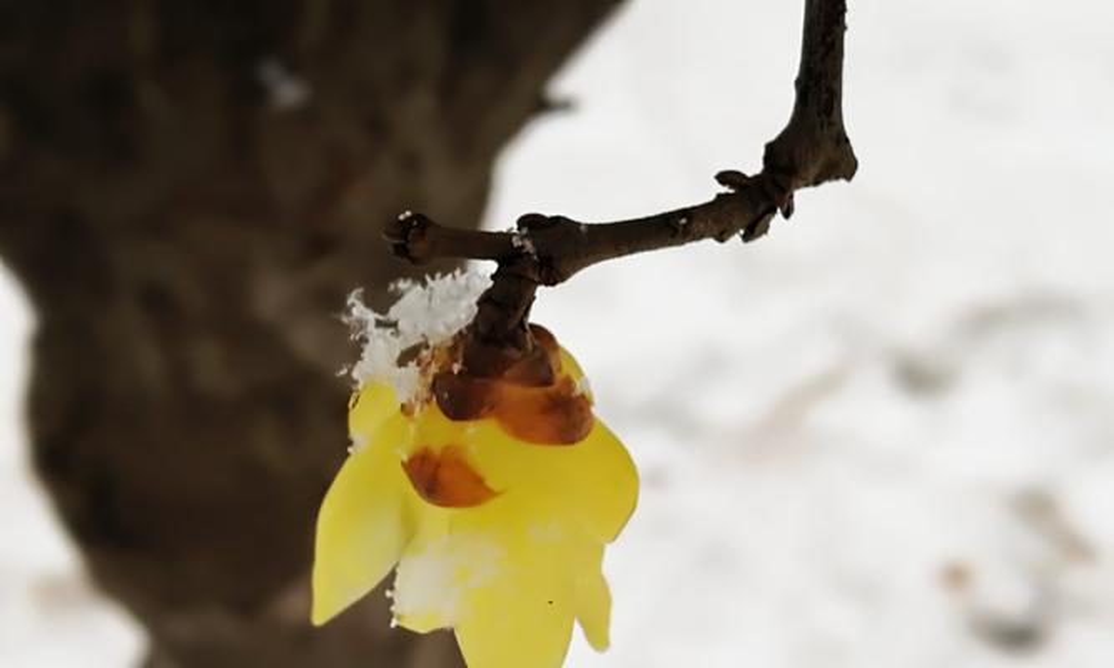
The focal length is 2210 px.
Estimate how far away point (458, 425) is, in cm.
13.6
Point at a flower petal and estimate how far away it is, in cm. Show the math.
Pixel: (361, 523)
Opposite edges: (323, 623), (398, 414)
Span in the image = √((398 - 323)² + (623 - 414)²) = 222 px
Physical span ≈ 1.4 cm
Depth = focal length · physical span / span in the image = 2210 · 1.4 / 222 = 13.9 cm
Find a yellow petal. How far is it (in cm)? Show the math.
Pixel: (545, 470)
Opposite edges: (415, 425), (635, 501)
Span in the image = √((635 - 415)² + (501 - 425)²) = 233 px
Physical span ≈ 1.4 cm
Depth = focal length · physical span / span in the image = 2210 · 1.4 / 233 = 13.3 cm
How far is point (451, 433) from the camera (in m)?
0.136
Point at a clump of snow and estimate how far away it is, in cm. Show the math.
Pixel: (411, 326)
Opposite edges: (353, 376), (480, 274)
Span in the image = √((480 - 353)² + (376 - 274)²) = 163 px
Physical span ≈ 1.0 cm
Depth = focal length · physical span / span in the image = 2210 · 1.0 / 163 = 13.6 cm
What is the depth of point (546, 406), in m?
0.136
